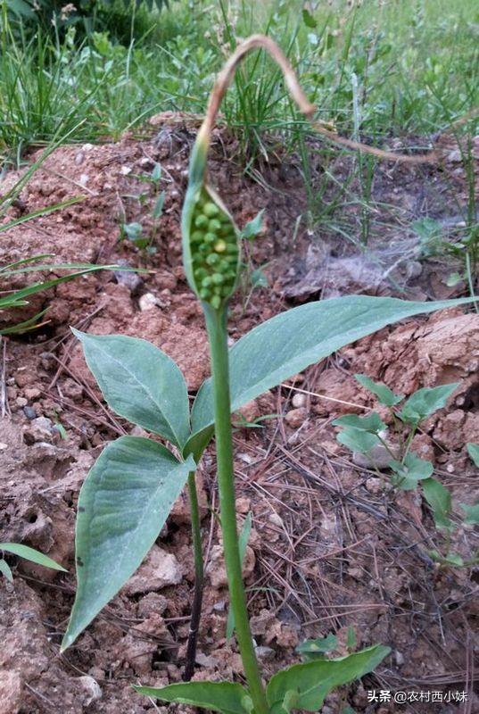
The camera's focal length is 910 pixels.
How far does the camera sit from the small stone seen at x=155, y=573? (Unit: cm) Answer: Looks like 35.7 cm.
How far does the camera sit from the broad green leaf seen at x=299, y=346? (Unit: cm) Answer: Looks like 27.9 cm.
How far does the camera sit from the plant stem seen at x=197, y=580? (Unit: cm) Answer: Looks like 31.7 cm.
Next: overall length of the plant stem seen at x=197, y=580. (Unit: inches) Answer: I make the plant stem seen at x=197, y=580 about 2.9 in.
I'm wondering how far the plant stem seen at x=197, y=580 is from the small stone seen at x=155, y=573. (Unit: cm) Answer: Around 4.4 cm, point to point.
